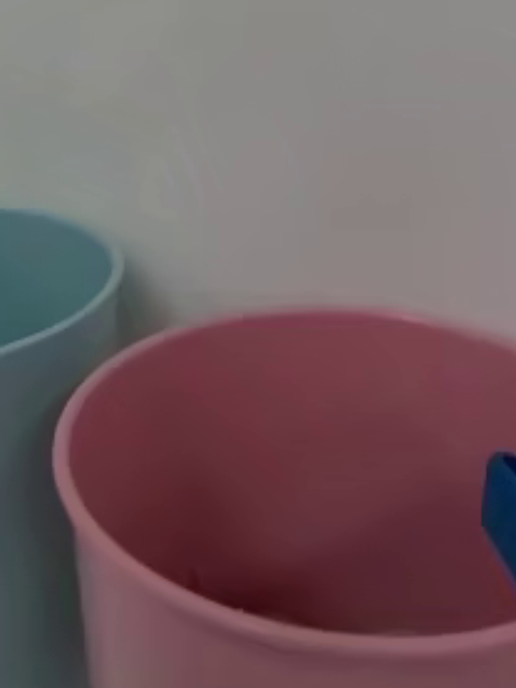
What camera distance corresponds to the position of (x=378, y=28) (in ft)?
1.10

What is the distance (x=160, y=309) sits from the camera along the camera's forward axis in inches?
17.53

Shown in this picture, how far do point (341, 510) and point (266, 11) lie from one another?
0.19 m

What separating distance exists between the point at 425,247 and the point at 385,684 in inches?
6.87

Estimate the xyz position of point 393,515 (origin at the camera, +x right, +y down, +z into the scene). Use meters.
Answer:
(0.049, 0.062, 0.385)

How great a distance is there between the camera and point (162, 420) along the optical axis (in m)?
0.35

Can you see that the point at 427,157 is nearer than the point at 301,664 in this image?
No

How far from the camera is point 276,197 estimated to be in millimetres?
387

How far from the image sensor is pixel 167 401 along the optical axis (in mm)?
353

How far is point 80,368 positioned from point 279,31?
14.7 cm

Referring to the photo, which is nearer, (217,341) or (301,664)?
(301,664)

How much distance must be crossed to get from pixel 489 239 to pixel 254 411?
10.5cm

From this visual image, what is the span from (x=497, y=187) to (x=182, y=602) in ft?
0.60

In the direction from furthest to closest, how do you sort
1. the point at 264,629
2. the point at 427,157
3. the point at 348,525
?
the point at 348,525
the point at 427,157
the point at 264,629

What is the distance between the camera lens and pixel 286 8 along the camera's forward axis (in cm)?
35.1

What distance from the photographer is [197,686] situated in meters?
0.25

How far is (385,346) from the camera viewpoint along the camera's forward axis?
363 millimetres

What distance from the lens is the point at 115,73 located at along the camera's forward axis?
40.2 centimetres

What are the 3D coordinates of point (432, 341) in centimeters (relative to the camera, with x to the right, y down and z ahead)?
(6.0, -0.2, 35.5)

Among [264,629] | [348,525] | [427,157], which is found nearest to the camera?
[264,629]

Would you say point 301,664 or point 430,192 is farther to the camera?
point 430,192

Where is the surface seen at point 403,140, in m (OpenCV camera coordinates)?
(0.051, -0.072, 0.350)

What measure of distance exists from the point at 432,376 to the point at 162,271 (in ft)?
0.44
